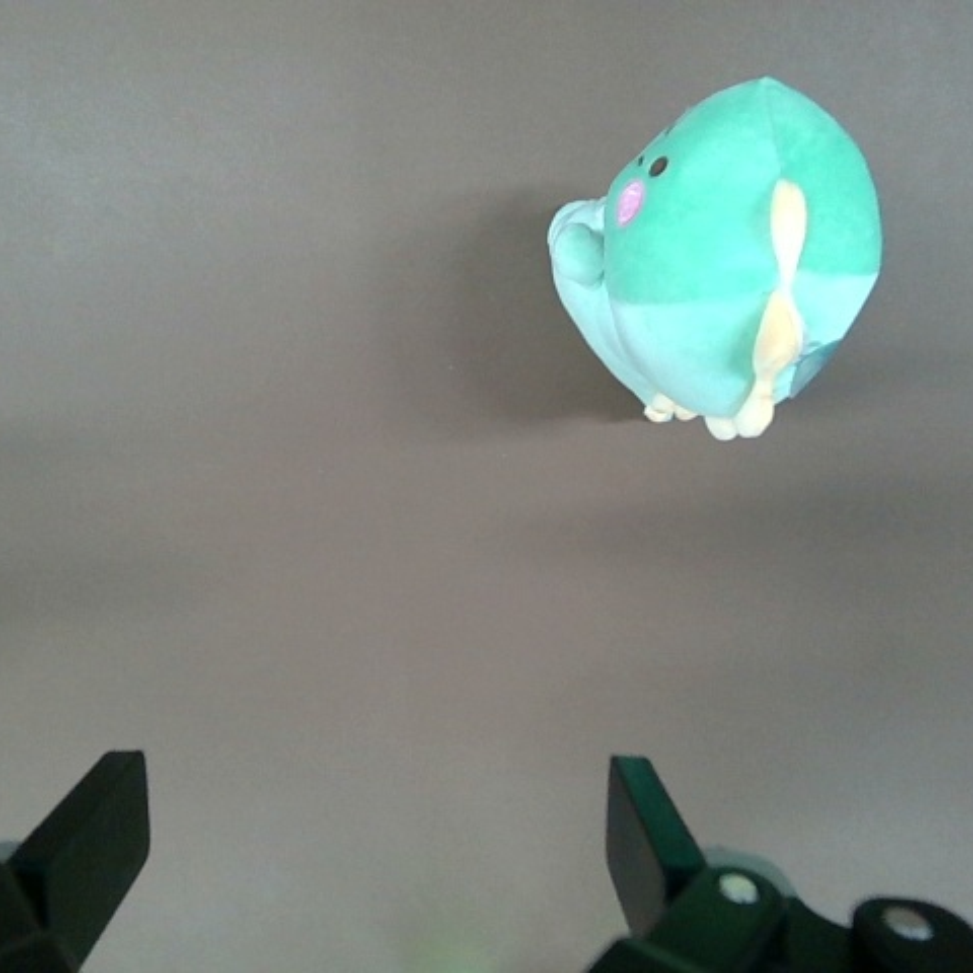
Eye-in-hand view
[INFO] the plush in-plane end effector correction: 11.5 cm right; 12.5 cm up
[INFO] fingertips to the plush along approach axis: 13.2 cm
